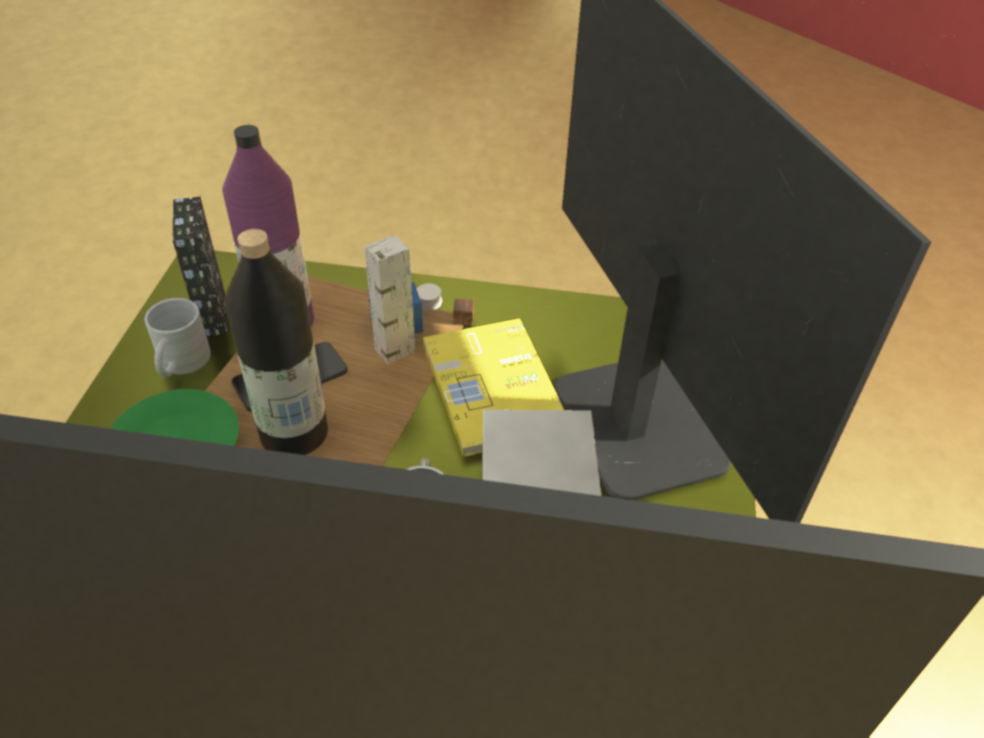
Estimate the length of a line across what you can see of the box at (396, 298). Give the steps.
True span ≈ 5.6 cm
Edges: (370, 301), (412, 297)
Apparent span = √((412 − 370)² + (301 − 297)²) = 42 px
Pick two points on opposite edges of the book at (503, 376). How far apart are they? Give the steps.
True span ≈ 14.7 cm
Edges: (443, 398), (540, 363)
Apparent span = √((540 − 443)² + (398 − 363)²) = 103 px
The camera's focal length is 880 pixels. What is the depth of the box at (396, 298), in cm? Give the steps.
Depth = focal length × true span ÷ apparent span = 880 × 5.6 ÷ 42 = 117.3 cm
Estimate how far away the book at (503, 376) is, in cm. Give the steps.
Depth = focal length × true span ÷ apparent span = 880 × 14.7 ÷ 103 = 125.6 cm
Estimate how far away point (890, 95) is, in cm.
342.3
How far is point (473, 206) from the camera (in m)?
2.839
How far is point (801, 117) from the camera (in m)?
3.287
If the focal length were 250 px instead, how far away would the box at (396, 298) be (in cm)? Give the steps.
Depth = focal length × true span ÷ apparent span = 250 × 5.6 ÷ 42 = 33.3 cm
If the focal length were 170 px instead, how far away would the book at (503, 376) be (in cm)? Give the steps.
Depth = focal length × true span ÷ apparent span = 170 × 14.7 ÷ 103 = 24.3 cm
